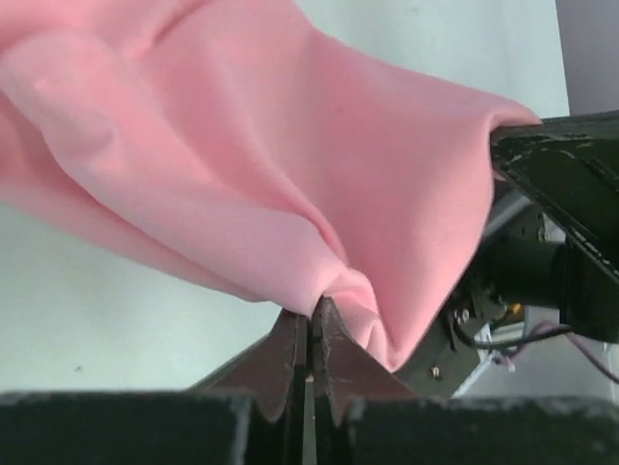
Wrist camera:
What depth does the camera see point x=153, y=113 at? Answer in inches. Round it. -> approx. 8 in
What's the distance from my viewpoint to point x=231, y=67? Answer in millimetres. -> approx. 235 mm
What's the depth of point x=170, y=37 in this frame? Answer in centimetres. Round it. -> approx. 24 cm
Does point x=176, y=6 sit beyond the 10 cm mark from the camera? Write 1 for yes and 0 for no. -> 1
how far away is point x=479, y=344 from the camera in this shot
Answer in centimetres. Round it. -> approx. 45 cm
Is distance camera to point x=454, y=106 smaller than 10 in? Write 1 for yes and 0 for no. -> 1
